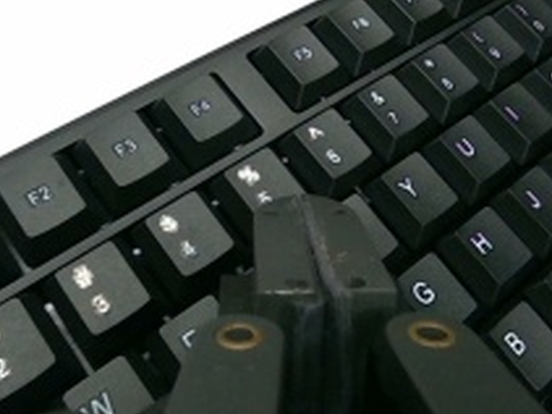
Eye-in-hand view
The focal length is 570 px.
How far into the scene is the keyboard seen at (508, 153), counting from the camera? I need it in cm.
13.6 cm, roughly.
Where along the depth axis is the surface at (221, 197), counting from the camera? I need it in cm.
Around 11.7 cm.
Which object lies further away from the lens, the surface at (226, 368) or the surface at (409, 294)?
The surface at (409, 294), it's more distant.
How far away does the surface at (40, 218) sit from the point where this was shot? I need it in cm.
The camera is 10.4 cm from the surface at (40, 218).
